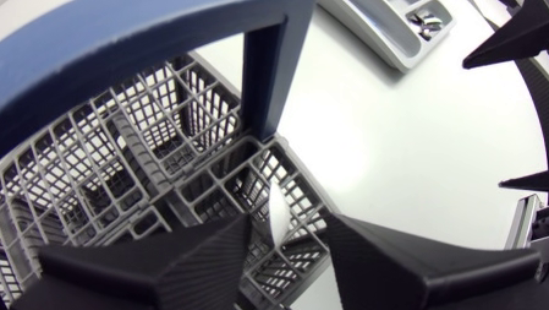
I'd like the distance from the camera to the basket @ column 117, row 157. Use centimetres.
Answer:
12 cm
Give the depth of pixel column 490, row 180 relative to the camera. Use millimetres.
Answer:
323 mm
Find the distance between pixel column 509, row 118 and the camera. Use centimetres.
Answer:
40 cm
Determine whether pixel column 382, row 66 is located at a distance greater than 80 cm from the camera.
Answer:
no
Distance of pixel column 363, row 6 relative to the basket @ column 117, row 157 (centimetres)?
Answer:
41 cm
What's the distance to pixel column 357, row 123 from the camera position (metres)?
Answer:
0.30 m
